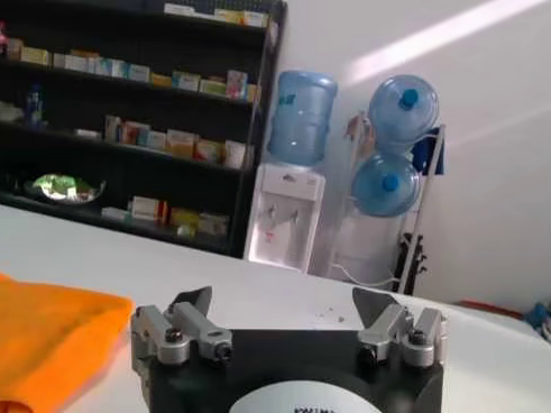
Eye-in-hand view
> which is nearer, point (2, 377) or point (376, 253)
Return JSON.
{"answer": "point (2, 377)"}
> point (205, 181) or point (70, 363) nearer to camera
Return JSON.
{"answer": "point (70, 363)"}
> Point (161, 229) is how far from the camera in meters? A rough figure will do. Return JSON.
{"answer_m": 1.8}
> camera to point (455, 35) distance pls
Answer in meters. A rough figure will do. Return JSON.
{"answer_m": 1.7}
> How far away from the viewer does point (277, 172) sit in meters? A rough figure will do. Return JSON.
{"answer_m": 1.6}
